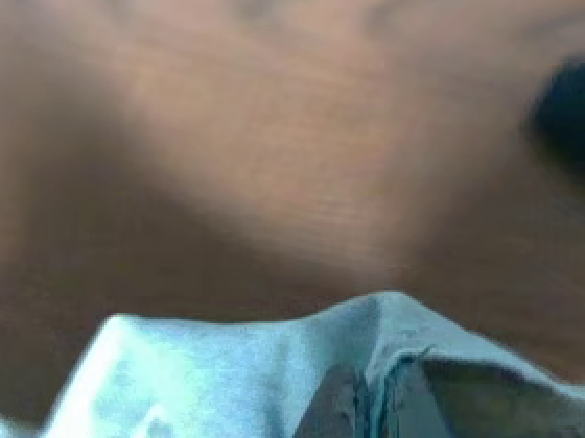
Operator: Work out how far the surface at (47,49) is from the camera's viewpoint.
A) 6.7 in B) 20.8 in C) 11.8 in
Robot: B)
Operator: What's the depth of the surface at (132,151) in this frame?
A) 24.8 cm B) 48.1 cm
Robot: B)
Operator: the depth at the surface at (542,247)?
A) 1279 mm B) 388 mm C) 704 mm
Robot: B)
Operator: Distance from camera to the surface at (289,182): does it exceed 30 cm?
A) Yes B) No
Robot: A)
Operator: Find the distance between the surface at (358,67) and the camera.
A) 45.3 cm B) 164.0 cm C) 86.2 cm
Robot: A)
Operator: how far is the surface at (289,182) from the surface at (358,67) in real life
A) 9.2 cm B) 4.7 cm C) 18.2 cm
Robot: A)
